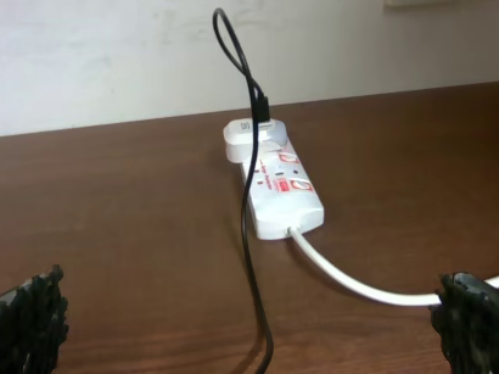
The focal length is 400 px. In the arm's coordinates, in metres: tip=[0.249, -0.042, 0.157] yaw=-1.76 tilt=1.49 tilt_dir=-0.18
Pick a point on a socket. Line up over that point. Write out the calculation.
Socket: at (278, 185)
Spot straight below the gripper: below the picture
Offset right in the picture ≈ 0.012 m
Offset up in the picture ≈ 0.260 m
Picture right, in the arm's axes = (cos(yaw), sin(yaw)) = (cos(-1.76), sin(-1.76)) = (-0.188, -0.982)
Picture up, in the arm's axes = (-sin(yaw), cos(yaw)) = (0.982, -0.188)
Move = offset right × picture right + offset up × picture up = 0.012 × (-0.188, -0.982) + 0.260 × (0.982, -0.188) = (0.253, -0.061) m
Goal = tip + move = (0.249, -0.042) + (0.253, -0.061) = (0.502, -0.103) m
Distance to move = √(0.253² + (-0.061)²) = 0.260 m
Lined up already (within 0.02 m)? 0.260 ≥ 0.02, so no
